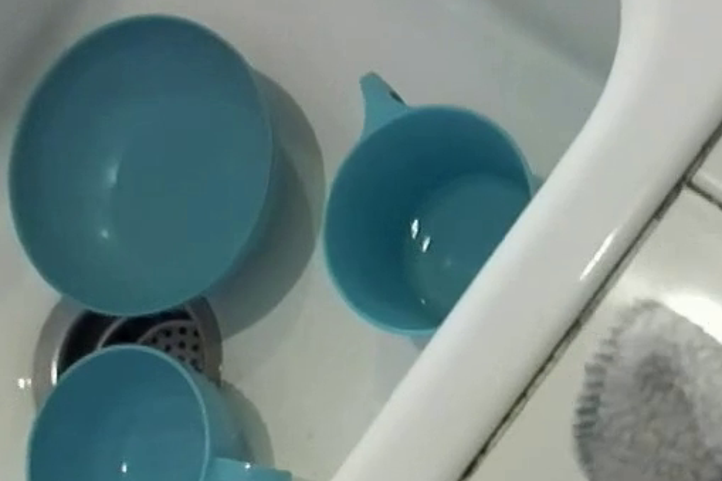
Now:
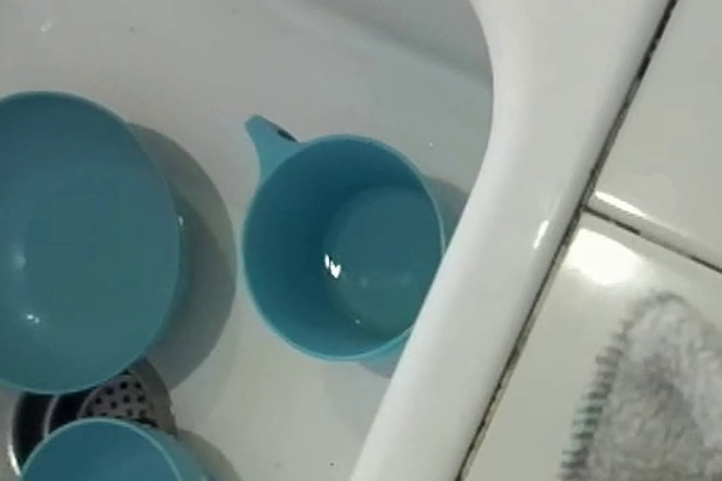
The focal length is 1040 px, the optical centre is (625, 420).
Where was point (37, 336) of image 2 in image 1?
[105, 255]
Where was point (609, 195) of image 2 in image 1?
[716, 175]
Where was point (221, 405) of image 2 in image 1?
[271, 363]
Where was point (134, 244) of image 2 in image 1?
[223, 182]
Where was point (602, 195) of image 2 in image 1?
[708, 173]
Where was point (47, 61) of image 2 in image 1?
out of view
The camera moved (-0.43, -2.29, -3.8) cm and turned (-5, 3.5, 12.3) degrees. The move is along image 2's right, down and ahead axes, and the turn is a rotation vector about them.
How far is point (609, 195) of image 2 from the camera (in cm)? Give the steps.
Same point in image 1: (716, 175)
Lens distortion: small
With the camera's turn undone = (716, 175) rotated by (5, -3.5, -12.3) degrees = (589, 71)
Shift in y = 71 - 195 = -124 px
Pixels from centre = 71 - 420 = -349 px
Depth = (focal length · move down - pixels from centre · move ahead) / shift = (1040 · (-2.29) - (-349) · (-3.8)) / (-124) = (-2381.6 - 1326.2) / (-124) = -3707.8 / (-124) = 29.9 cm
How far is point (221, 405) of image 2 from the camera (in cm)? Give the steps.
Same point in image 1: (271, 363)
Lens distortion: small
With the camera's turn undone = (271, 363) rotated by (5, -3.5, -12.3) degrees = (183, 356)
Shift in y = 356 - 405 = -49 px
Pixels from centre = 356 - 420 = -64 px
Depth = (focal length · move down - pixels from centre · move ahead) / shift = (1040 · (-2.29) - (-64) · (-3.8)) / (-49) = (-2381.6 - 243.2) / (-49) = -2624.8 / (-49) = 53.6 cm
